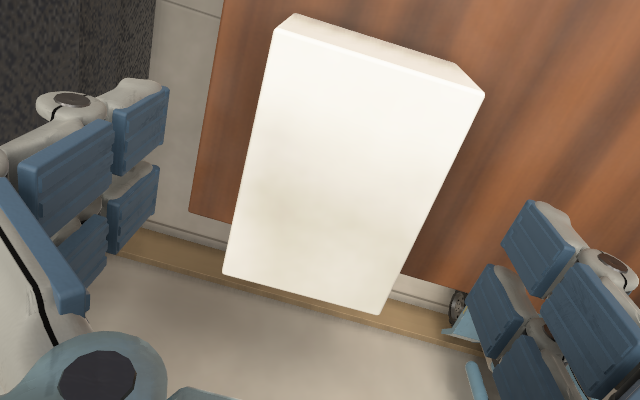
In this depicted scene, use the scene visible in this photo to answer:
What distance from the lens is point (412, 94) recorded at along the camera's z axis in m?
0.176

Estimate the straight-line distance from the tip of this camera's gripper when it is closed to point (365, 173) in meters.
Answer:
0.051

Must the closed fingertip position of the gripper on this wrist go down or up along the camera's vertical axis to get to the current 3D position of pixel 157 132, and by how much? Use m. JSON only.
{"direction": "up", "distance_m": 0.023}

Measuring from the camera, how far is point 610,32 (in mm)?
214

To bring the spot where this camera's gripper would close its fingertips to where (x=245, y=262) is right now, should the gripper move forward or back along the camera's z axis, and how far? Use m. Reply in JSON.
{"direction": "forward", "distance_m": 0.076}

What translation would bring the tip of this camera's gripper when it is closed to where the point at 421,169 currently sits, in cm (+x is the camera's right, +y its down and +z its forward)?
(4.1, -1.5, 4.3)

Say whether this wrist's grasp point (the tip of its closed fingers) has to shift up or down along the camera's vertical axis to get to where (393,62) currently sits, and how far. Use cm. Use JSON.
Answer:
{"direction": "up", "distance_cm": 5.8}

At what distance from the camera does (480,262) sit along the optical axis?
0.286m

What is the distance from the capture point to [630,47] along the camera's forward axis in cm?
21.7

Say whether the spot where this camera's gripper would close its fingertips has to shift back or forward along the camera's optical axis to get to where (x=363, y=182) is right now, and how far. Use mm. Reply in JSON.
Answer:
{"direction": "forward", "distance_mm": 49}

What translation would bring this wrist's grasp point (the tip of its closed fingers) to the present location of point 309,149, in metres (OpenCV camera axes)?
(-0.009, -0.024, 0.043)

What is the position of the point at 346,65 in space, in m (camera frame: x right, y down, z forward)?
(0.011, -0.054, 0.173)

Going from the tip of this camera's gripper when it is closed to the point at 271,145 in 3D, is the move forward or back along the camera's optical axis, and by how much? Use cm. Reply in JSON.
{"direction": "forward", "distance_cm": 4.3}

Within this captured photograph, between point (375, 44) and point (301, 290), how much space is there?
131 millimetres

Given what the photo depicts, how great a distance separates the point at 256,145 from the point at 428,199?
8.3 cm

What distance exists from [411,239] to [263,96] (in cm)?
9.8

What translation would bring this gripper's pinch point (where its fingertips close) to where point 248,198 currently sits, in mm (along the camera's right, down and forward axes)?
(-39, -3, 57)

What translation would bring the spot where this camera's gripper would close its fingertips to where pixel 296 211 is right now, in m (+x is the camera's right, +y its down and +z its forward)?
(-0.016, 0.004, 0.059)

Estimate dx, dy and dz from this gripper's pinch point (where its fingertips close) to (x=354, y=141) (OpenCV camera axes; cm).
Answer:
(1.1, -2.7, 3.9)

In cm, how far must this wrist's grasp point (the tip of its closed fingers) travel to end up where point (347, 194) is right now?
5.3
